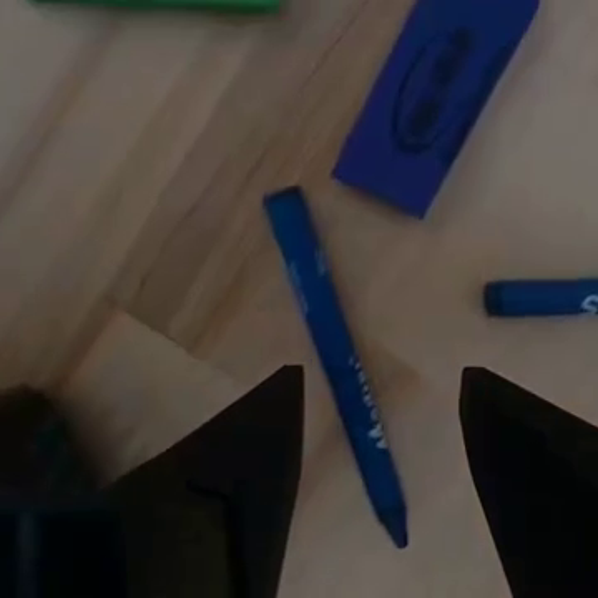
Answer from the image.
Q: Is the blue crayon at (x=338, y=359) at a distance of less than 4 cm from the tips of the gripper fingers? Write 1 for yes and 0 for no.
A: 1
